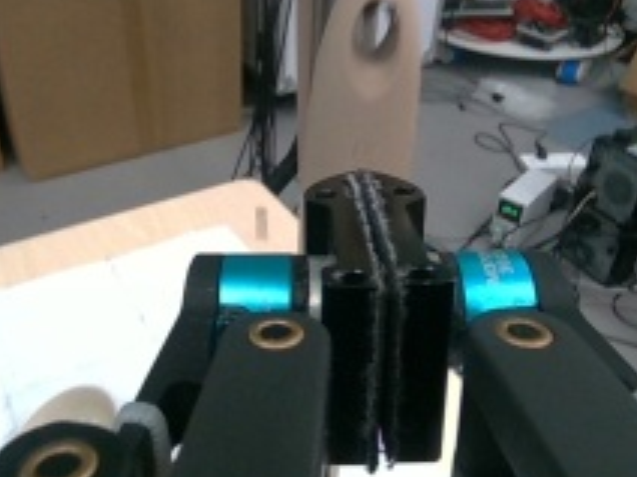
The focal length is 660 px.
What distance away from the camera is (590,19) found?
2897 mm

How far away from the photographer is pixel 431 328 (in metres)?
0.08

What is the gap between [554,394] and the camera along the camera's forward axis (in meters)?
0.06

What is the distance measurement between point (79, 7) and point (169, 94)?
0.39m

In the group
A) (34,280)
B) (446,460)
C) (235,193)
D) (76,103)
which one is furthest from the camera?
(76,103)

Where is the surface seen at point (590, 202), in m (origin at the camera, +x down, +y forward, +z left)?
(-0.093, 1.666, -0.681)

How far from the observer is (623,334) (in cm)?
156.6

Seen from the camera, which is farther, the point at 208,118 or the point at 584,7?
the point at 584,7

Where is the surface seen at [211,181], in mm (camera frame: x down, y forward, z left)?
(-176, 1984, 329)

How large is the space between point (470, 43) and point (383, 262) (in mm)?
2793

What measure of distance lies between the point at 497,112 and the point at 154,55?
1.30 meters

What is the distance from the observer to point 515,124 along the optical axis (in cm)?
242.3

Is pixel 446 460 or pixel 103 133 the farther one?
pixel 103 133

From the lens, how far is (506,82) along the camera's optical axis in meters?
2.72

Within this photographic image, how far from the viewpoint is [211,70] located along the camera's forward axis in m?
2.06

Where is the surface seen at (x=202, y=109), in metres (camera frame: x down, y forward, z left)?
(-0.428, 2.126, 0.384)

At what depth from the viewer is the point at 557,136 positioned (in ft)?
7.77

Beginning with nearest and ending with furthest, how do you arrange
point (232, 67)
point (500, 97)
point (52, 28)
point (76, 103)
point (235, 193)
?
point (235, 193), point (52, 28), point (76, 103), point (232, 67), point (500, 97)

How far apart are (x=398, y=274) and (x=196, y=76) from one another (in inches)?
81.37

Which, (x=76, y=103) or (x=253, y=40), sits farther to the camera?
(x=253, y=40)

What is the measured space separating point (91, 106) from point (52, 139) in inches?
5.94

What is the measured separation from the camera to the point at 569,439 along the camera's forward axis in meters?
0.06

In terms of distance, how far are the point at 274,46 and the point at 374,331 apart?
4.481 ft
